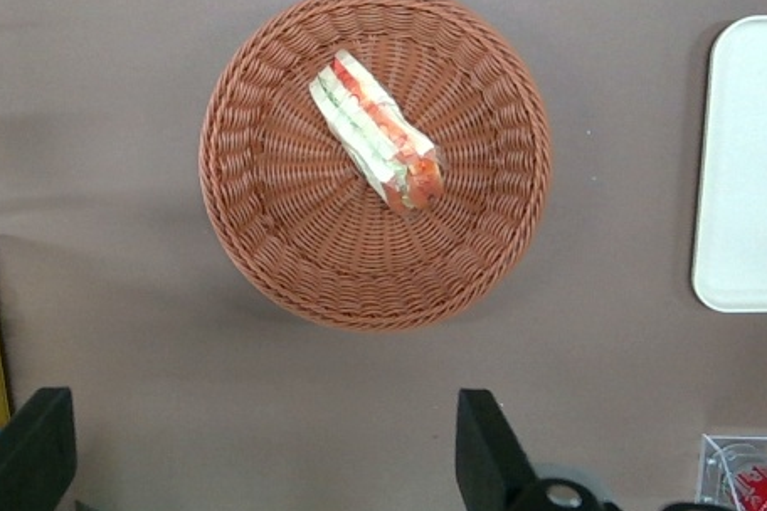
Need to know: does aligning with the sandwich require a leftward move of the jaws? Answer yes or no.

no

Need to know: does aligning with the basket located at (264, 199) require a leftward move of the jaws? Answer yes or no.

yes

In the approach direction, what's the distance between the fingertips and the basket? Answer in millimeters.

439 mm

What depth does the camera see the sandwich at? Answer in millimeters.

502 mm

